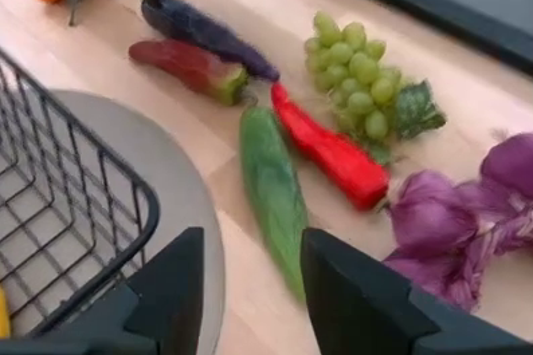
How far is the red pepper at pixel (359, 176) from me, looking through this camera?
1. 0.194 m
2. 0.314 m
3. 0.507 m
2. 0.314 m
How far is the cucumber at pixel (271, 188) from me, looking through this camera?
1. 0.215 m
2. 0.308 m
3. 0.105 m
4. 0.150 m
2. 0.308 m
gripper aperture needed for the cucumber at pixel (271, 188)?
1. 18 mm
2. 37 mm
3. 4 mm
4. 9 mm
2. 37 mm
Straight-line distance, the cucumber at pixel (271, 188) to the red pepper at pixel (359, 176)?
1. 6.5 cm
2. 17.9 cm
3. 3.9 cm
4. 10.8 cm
1. 6.5 cm
